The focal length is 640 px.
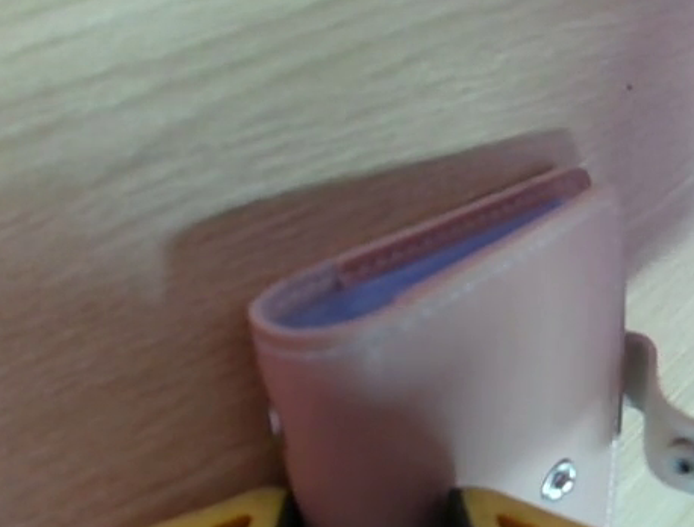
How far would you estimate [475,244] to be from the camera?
99 mm

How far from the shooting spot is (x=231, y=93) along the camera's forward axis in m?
0.081

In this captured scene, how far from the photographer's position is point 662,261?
0.495 feet

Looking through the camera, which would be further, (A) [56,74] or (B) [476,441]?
(B) [476,441]

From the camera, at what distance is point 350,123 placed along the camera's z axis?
0.302 ft

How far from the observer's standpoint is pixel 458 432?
0.090 m

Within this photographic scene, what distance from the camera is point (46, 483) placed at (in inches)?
2.95

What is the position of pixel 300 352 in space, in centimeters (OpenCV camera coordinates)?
(-0.5, 1.0, 7.4)

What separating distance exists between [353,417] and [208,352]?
22 millimetres

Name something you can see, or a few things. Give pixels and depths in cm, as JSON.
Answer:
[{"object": "tan-pink card holder", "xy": [464, 330], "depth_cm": 8.6}]

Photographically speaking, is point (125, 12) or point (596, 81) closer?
point (125, 12)

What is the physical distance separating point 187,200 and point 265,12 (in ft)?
0.090

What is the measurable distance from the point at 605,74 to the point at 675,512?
0.161 metres

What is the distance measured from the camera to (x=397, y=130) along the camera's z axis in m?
0.097

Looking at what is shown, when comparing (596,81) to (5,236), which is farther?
(596,81)

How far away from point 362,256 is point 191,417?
3.4 cm

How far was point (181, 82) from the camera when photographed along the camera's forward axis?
7.7 centimetres

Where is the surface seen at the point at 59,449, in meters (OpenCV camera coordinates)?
(-0.038, 0.025, 0.076)
